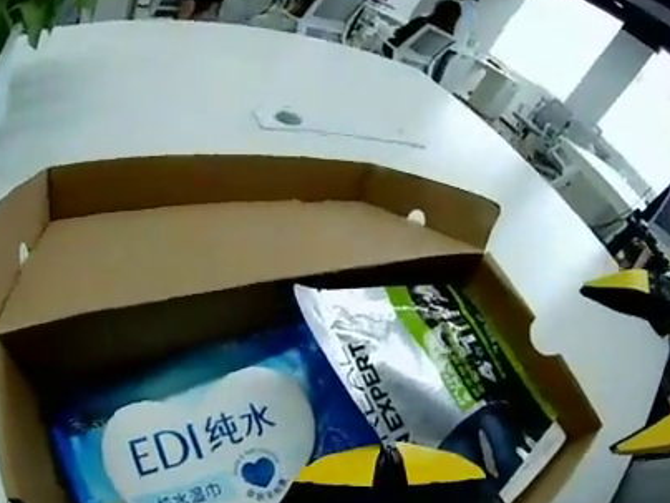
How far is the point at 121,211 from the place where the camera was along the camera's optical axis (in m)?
0.234

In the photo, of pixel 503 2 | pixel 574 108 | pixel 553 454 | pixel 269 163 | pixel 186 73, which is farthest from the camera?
pixel 503 2

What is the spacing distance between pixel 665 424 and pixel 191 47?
831 mm

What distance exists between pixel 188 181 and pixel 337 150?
0.241m

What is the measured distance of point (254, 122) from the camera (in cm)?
43.2

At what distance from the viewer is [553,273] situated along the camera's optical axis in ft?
1.495

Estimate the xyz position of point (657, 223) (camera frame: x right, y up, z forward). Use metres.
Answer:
(0.838, 0.107, 0.635)

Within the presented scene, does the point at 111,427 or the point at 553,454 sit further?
the point at 553,454

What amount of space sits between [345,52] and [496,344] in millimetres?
941

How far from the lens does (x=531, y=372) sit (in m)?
0.197

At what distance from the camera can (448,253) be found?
216 millimetres

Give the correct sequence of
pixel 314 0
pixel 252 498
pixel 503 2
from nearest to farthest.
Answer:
pixel 252 498, pixel 314 0, pixel 503 2

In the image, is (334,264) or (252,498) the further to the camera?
(334,264)

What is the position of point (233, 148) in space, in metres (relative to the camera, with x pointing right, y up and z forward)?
(-0.117, 0.117, 0.376)

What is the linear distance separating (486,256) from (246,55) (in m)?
0.626

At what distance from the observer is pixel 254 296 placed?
15.6 centimetres

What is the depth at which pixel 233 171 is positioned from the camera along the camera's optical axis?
10.88 inches

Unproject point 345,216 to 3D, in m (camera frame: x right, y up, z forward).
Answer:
(0.008, 0.028, 0.279)

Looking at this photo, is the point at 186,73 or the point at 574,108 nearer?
the point at 186,73

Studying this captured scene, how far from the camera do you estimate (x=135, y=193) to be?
23.6cm

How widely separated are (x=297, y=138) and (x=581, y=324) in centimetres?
46.1

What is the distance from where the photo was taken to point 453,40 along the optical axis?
249.9 cm

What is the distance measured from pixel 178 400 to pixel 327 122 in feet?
1.467
